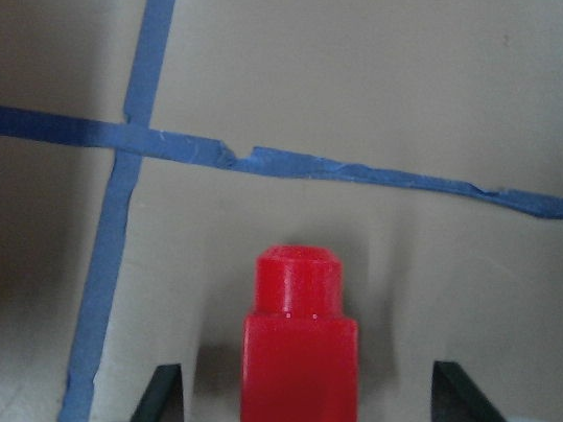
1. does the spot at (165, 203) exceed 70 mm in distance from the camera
Yes.
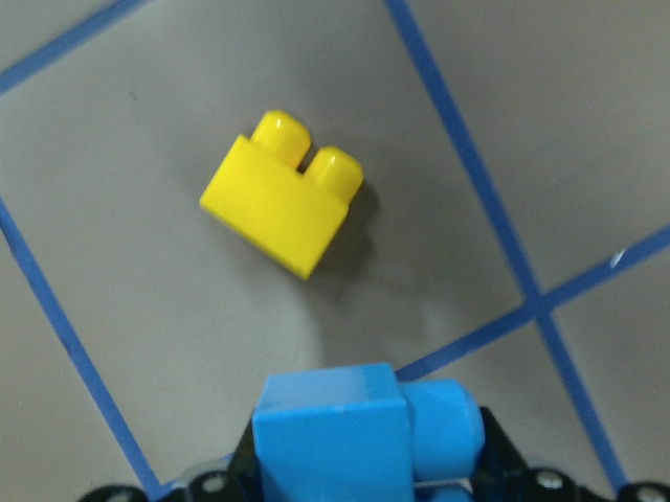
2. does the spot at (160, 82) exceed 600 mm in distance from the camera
No.
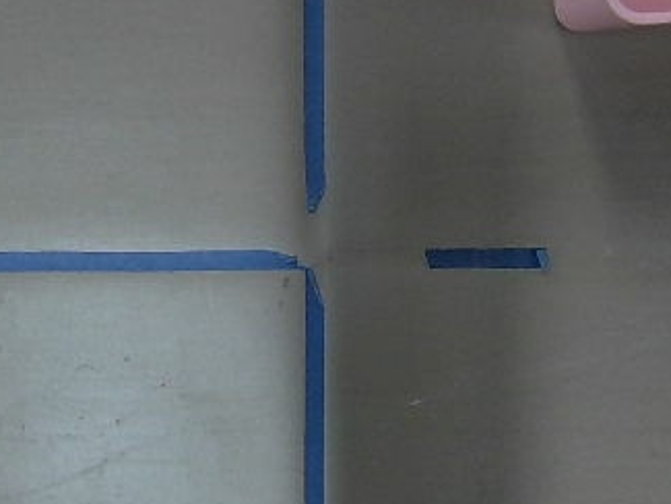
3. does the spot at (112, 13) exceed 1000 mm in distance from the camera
No.
